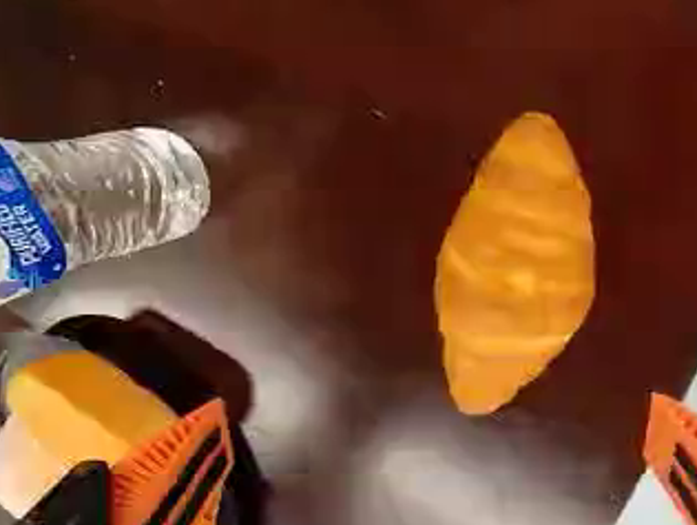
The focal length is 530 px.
Prompt: Please report the distance between the lens and point x=521, y=404. Answer in inches. Digits only.
Response: 10.7

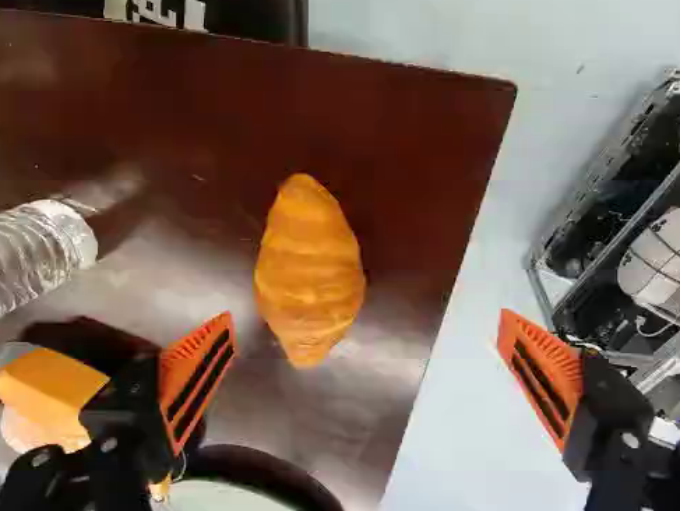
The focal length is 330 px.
Prompt: Please report the distance between the lens and the orange-brown croissant at pixel x=309, y=270. Answer in inches. Digits only.
Response: 7.6

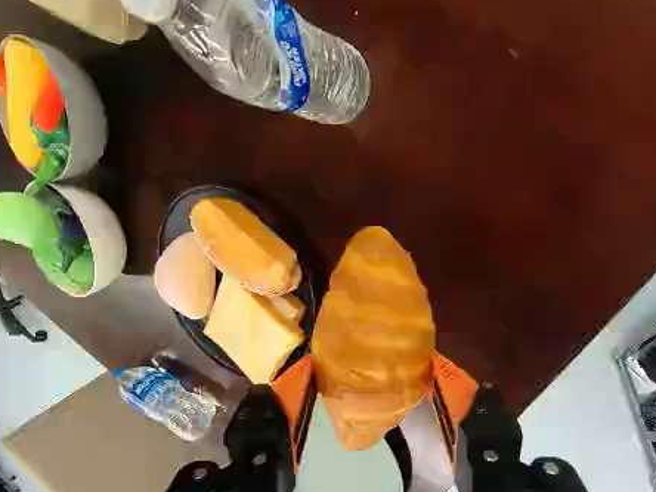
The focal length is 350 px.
Prompt: Please report the distance between the lens and the dark plate at pixel x=178, y=222. Answer in inches. Digits only.
Response: 19.6

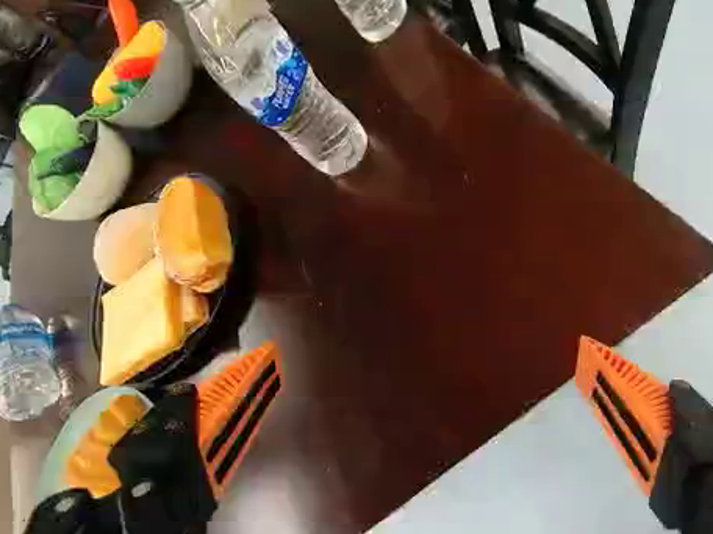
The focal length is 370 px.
Prompt: Please report the distance between the lens and the cream bowl at pixel x=105, y=180. Answer in inches. Digits only.
Response: 23.9

